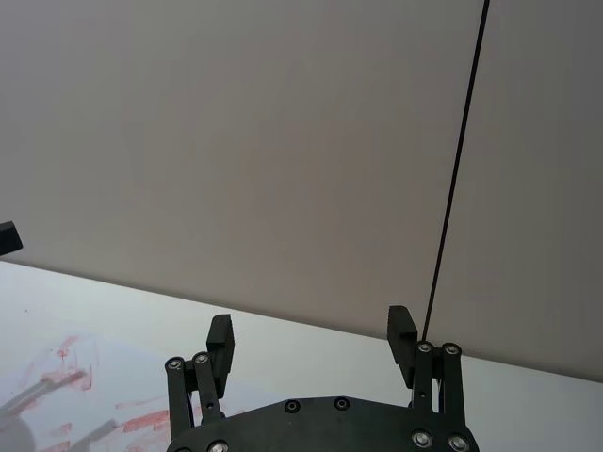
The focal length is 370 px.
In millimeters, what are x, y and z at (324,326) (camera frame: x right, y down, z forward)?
(30, 129, 479)

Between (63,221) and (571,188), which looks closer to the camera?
(571,188)

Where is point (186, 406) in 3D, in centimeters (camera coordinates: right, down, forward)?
(-4.1, 6.4, 13.1)

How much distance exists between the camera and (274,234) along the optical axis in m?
0.451

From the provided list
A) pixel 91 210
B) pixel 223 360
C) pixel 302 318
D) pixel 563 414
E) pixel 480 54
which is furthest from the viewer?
pixel 91 210

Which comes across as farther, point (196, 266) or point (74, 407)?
point (196, 266)

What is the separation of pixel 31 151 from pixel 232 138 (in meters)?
0.342

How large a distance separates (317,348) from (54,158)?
0.457 m

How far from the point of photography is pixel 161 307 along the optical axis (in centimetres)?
50.8

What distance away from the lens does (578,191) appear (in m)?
0.323

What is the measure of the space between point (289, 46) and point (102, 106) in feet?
0.864

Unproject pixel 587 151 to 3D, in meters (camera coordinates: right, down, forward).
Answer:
(0.240, -0.063, 0.309)

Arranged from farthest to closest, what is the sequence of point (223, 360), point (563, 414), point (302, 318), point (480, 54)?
point (302, 318) → point (563, 414) → point (480, 54) → point (223, 360)

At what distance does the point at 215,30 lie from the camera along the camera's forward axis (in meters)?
0.379

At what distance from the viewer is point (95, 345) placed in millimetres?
441

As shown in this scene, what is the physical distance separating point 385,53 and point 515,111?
124 millimetres

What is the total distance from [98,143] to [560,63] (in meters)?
0.517

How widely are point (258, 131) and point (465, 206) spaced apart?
0.750ft

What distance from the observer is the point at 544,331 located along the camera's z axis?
15.03 inches

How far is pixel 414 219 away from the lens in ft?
1.261

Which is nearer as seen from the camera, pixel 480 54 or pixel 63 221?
pixel 480 54

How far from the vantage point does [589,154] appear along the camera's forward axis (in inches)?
12.20

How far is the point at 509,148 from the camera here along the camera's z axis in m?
0.329
